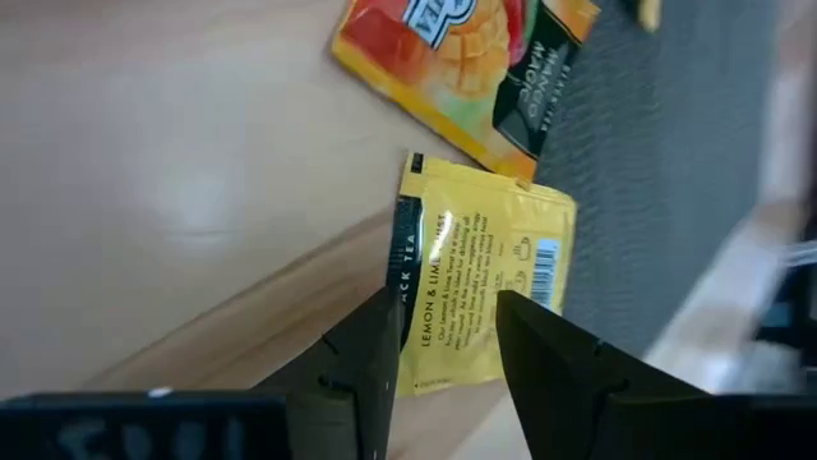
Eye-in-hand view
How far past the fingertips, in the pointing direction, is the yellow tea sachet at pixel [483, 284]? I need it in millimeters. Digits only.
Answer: 14
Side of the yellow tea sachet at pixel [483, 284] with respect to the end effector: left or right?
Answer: right
